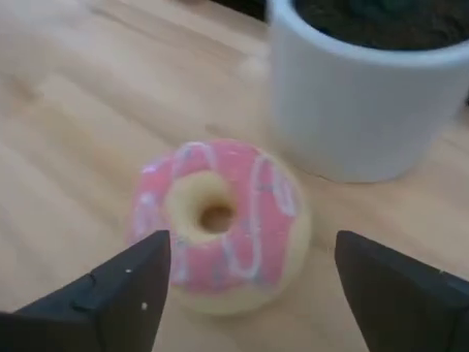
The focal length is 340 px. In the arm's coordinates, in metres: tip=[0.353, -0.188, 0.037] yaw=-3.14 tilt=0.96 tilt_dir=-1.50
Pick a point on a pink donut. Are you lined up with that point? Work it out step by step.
Pink donut: pixel (219, 223)
Going straight down, the gripper lands at: (260, 270)
Offset right in the image ≈ -0.017 m
Offset up in the image ≈ 0.026 m
Image right, in the arm's axes = (cos(yaw), sin(yaw)) = (cos(-3.14), sin(-3.14)) = (-1.000, -0.002)
Image up, in the arm's axes = (-sin(yaw), cos(yaw)) = (0.002, -1.000)
Move = offset right * image right + offset up * image up = -0.017 * (-1.000, -0.002) + 0.026 * (0.002, -1.000) = (0.017, -0.026) m
Target = tip + move = (0.353, -0.188) + (0.017, -0.026) = (0.370, -0.214) m
Distance to move = sqrt(0.017^2 + (-0.026)^2) = 0.031 m
Lined up (within 0.02 m)? 0.031 >= 0.02, so no
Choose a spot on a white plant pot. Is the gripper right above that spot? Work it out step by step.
White plant pot: pixel (392, 84)
Going straight down, the gripper lands at: (260, 270)
Offset right in the image ≈ 0.051 m
Offset up in the image ≈ 0.054 m
Image right, in the arm's axes = (cos(yaw), sin(yaw)) = (cos(-3.14), sin(-3.14)) = (-1.000, -0.002)
Image up, in the arm's axes = (-sin(yaw), cos(yaw)) = (0.002, -1.000)
Move = offset right * image right + offset up * image up = 0.051 * (-1.000, -0.002) + 0.054 * (0.002, -1.000) = (-0.051, -0.054) m
Target = tip + move = (0.353, -0.188) + (-0.051, -0.054) = (0.302, -0.242) m
Distance to move = sqrt((-0.051)^2 + (-0.054)^2) = 0.074 m
Lined up (within 0.02 m)? 0.074 >= 0.02, so no
